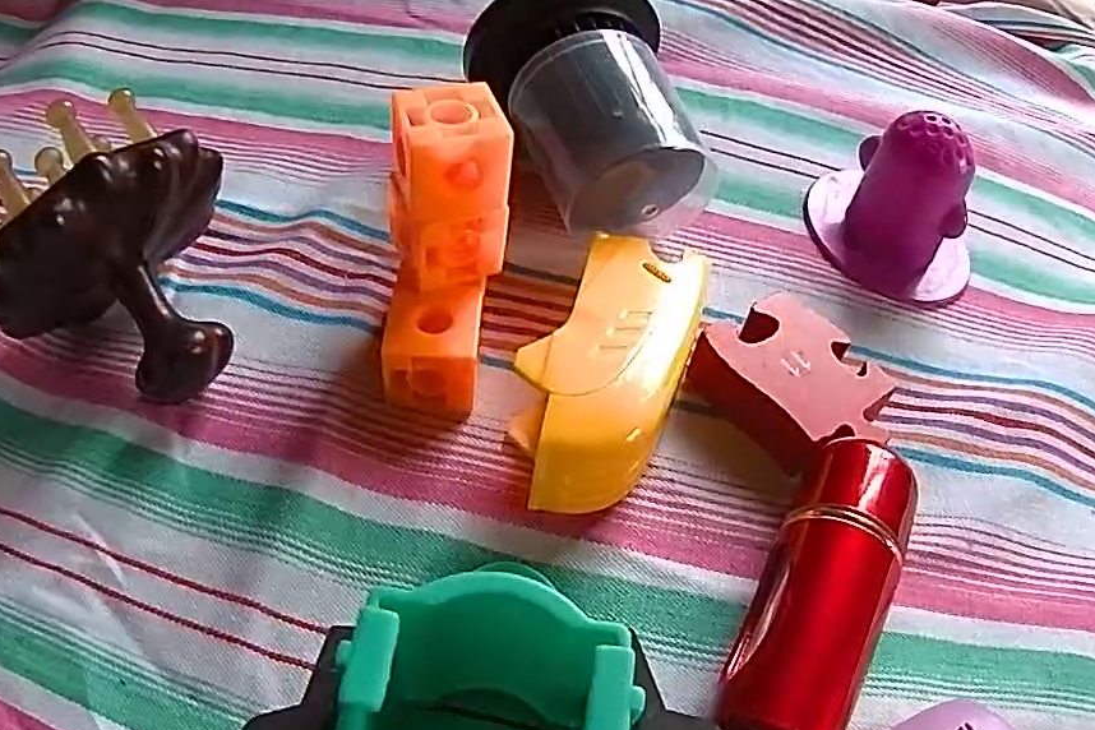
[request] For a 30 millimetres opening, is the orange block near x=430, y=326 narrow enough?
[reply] yep
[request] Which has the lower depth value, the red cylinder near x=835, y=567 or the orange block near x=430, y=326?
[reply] the red cylinder
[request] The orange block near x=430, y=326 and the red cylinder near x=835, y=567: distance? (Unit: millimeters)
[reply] 94 millimetres
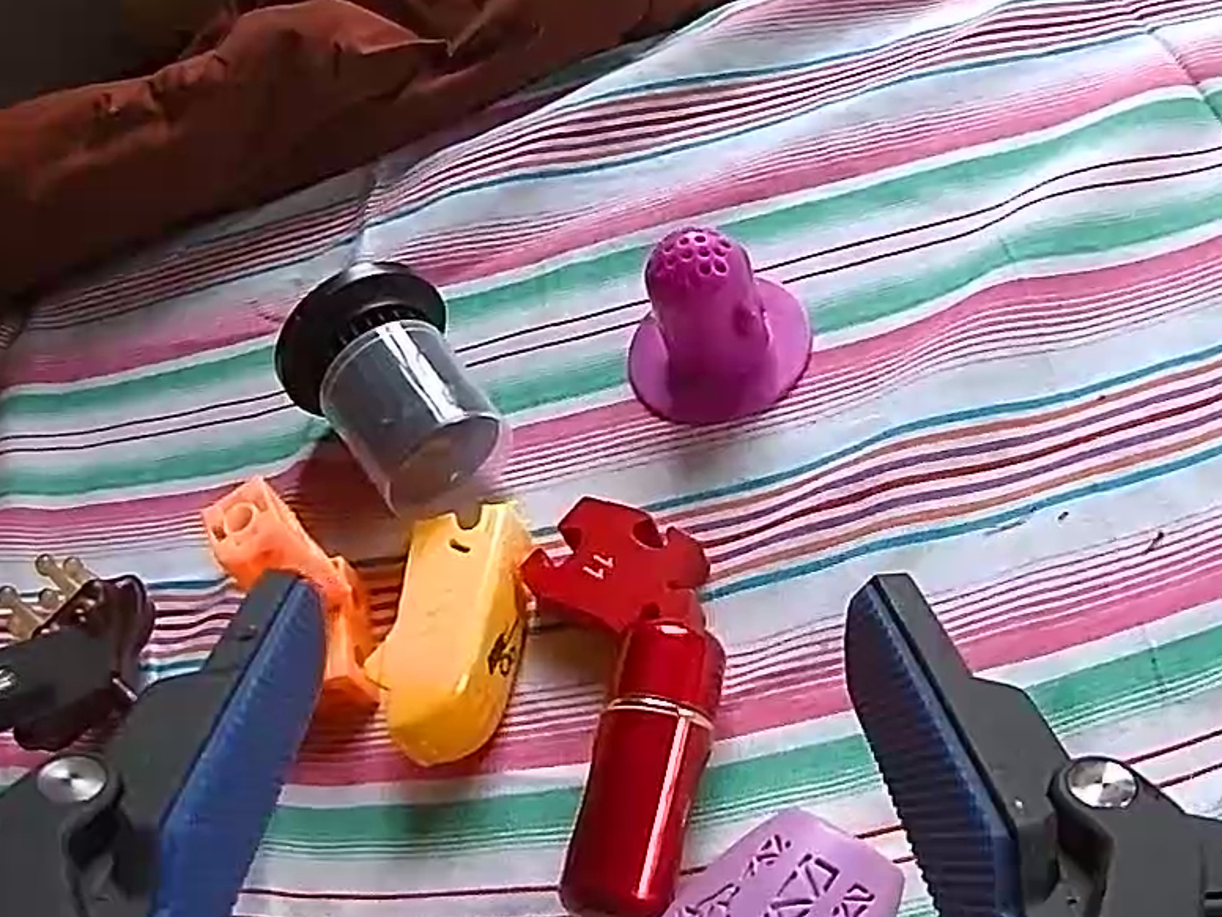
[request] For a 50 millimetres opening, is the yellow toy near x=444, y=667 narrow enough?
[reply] yep
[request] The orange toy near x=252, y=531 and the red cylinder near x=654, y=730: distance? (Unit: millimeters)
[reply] 106 millimetres
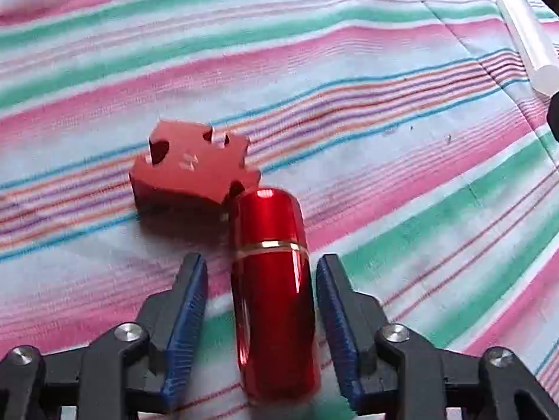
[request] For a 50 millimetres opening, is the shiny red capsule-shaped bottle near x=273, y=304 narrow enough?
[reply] yep
